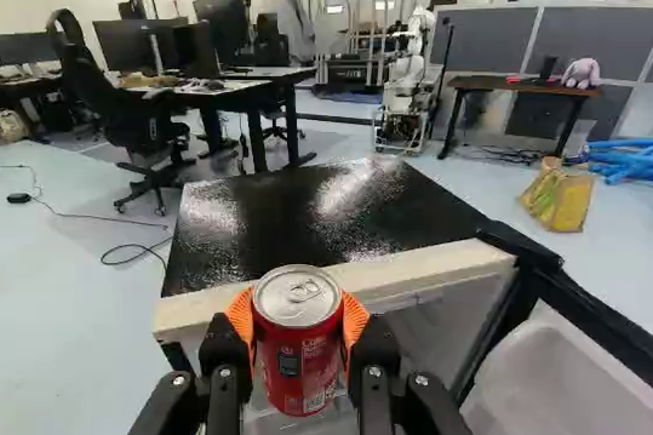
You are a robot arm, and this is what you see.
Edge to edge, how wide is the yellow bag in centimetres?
37.7
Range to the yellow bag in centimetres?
173.0
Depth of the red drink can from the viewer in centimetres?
15.6
